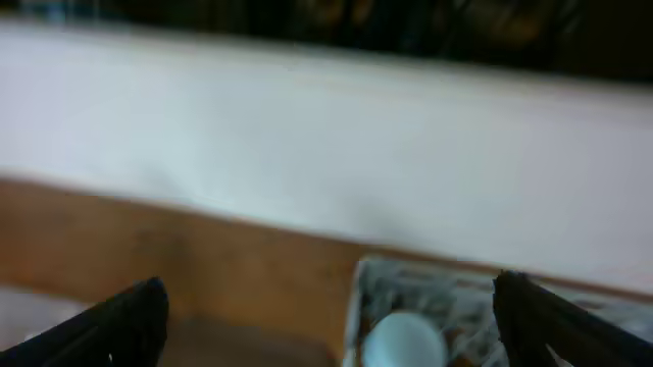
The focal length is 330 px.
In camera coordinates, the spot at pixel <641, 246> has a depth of 599 millimetres.
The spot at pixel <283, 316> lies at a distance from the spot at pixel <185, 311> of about 175 millimetres.
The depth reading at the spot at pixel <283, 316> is 593 millimetres.
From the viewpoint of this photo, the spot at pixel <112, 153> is 726 millimetres away.
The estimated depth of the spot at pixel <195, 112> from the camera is 622 millimetres.
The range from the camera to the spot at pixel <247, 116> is 604 millimetres.
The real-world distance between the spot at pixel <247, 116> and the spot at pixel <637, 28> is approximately 588 millimetres.
